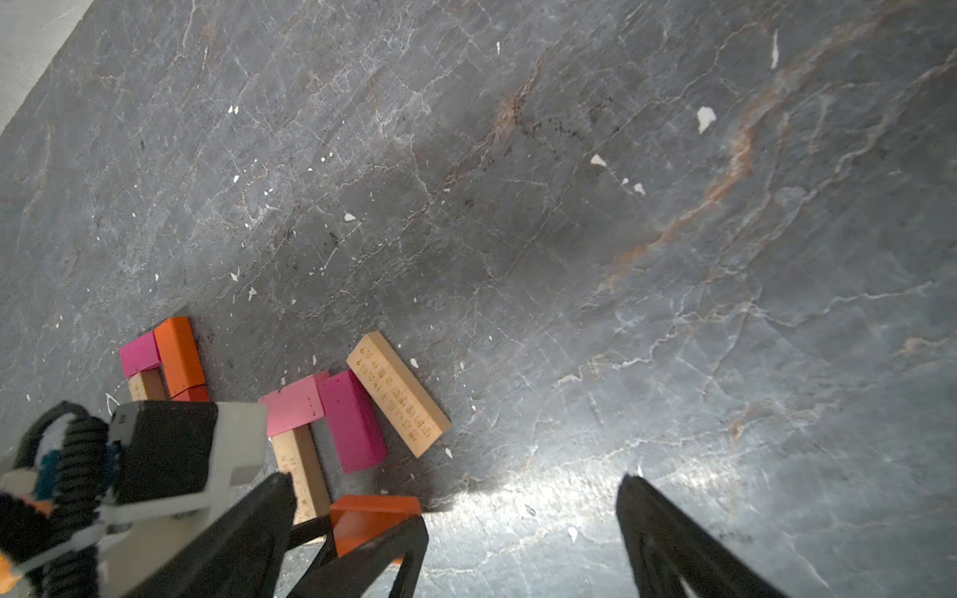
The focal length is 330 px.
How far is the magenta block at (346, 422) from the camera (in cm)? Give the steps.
Real size ~ 3.3 cm
Endpoints: (329, 428), (374, 413)
Apparent size = sqrt((374 - 329)**2 + (428 - 413)**2) = 47 px
Distance from the camera = focal length * real size / apparent size = 330 * 3.3 / 47 = 23.2 cm
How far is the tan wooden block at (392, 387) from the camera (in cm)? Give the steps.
Real size ~ 7.5 cm
Endpoints: (358, 343), (434, 441)
Apparent size = sqrt((434 - 358)**2 + (441 - 343)**2) = 124 px
Distance from the camera = focal length * real size / apparent size = 330 * 7.5 / 124 = 20.0 cm
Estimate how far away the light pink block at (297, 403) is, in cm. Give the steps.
Real size ~ 3.0 cm
Endpoints: (289, 384), (307, 424)
Apparent size = sqrt((307 - 289)**2 + (424 - 384)**2) = 44 px
Distance from the camera = focal length * real size / apparent size = 330 * 3.0 / 44 = 22.5 cm
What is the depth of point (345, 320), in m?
0.24
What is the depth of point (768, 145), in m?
0.15
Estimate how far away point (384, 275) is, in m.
0.23
